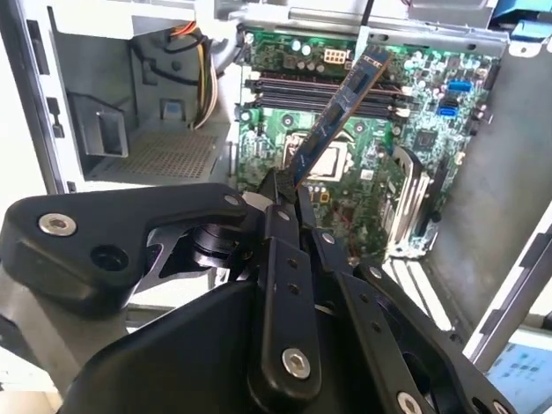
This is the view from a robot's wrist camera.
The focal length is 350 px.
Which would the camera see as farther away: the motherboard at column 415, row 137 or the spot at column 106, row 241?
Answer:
the motherboard at column 415, row 137
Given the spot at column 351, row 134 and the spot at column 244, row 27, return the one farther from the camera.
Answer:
the spot at column 351, row 134
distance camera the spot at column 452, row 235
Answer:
39.3cm
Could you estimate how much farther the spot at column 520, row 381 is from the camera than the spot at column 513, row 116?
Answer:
23.5cm
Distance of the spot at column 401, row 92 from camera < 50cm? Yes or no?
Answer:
yes
